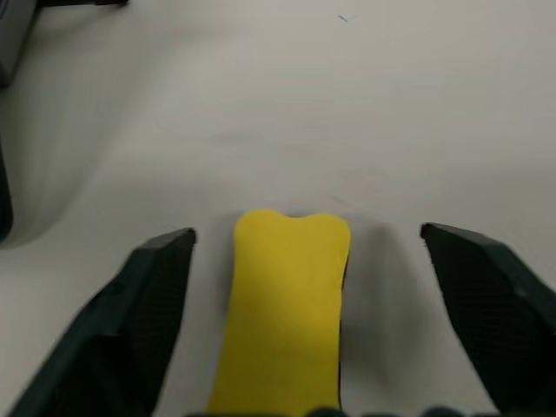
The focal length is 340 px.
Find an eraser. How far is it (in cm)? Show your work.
Location: (287, 304)
Edge pixels: (228, 312), (340, 319)
Span in pixels = √((340 − 228)² + (319 − 312)²) = 112 px
Actual span ≈ 3.0 cm
Depth = focal length × actual span / span in pixels = 340 × 3.0 / 112 = 9.1 cm
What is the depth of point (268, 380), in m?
0.08
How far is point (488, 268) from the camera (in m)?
0.07
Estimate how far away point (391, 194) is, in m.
0.12
